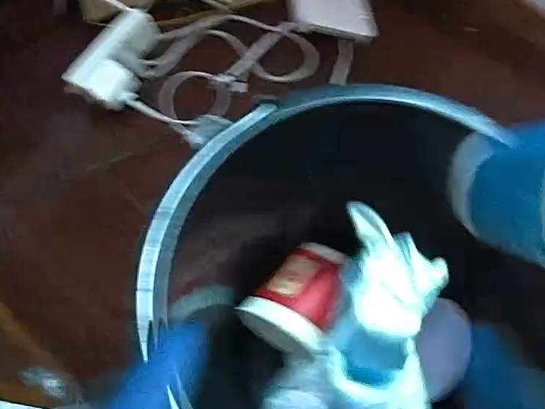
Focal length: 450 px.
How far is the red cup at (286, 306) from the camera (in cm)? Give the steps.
Real size ≈ 8.7 cm
Edge pixels: (271, 344), (314, 243)
Size in the image = √((314 − 271)² + (344 − 243)²) = 110 px
Depth = focal length × real size / size in the image = 450 × 8.7 / 110 = 35.6 cm
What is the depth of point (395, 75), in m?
0.590
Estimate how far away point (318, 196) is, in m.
0.323
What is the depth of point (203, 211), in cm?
23.4
